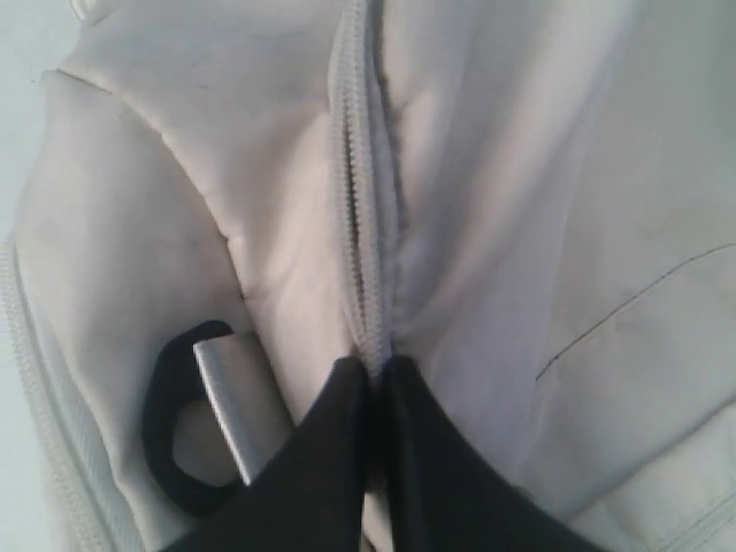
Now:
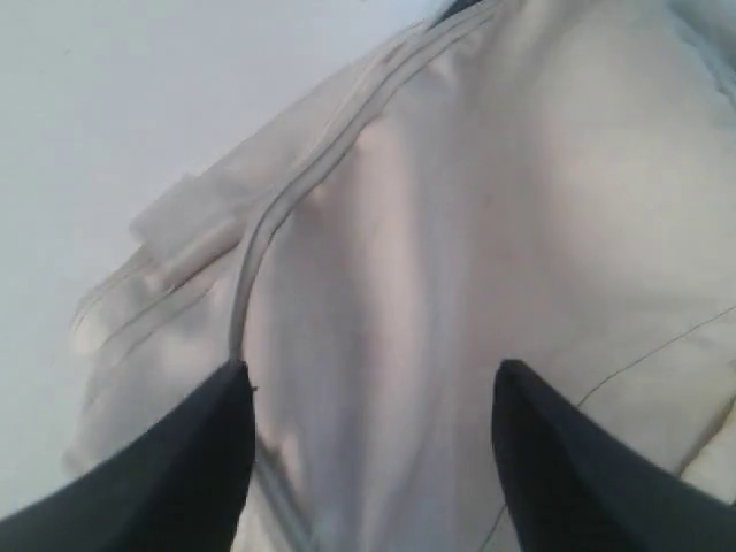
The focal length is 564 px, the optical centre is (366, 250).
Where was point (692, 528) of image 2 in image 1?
on the gripper
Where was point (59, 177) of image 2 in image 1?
out of view
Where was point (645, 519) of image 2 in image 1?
on the gripper
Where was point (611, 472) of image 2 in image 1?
on the gripper
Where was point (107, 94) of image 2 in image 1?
out of view
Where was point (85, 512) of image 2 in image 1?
on the gripper
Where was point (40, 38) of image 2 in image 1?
out of view
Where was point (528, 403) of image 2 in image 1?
on the gripper
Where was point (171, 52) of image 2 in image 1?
out of view
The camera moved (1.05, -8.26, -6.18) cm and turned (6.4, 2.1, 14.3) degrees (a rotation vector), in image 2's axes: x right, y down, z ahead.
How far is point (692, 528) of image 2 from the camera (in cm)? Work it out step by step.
Same point in image 1: it moves with the camera, so can't triangulate
Estimated depth ≈ 6.2 cm
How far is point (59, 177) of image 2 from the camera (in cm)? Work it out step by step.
Same point in image 1: out of view, so can't triangulate
Estimated depth ≈ 38.4 cm
